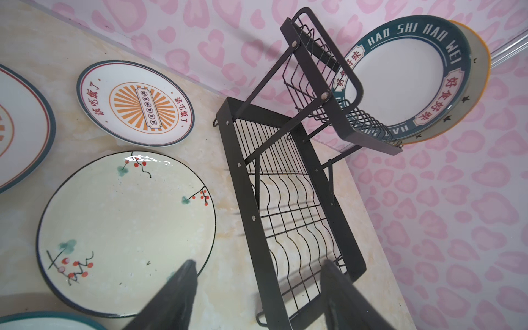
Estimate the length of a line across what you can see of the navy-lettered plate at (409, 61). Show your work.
Actual size: about 19.0 cm
Opposite edges: (385, 23), (438, 120)
Size in pixels = sqrt((438 - 385)^2 + (120 - 23)^2) = 111 px
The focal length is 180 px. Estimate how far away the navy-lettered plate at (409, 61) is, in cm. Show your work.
Depth = focal length * actual size / size in pixels = 180 * 19.0 / 111 = 30.8 cm
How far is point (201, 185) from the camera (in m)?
0.326
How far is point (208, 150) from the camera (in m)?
0.393
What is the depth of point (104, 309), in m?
0.197
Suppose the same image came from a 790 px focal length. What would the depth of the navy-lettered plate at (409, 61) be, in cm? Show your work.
Depth = focal length * actual size / size in pixels = 790 * 19.0 / 111 = 135.2 cm
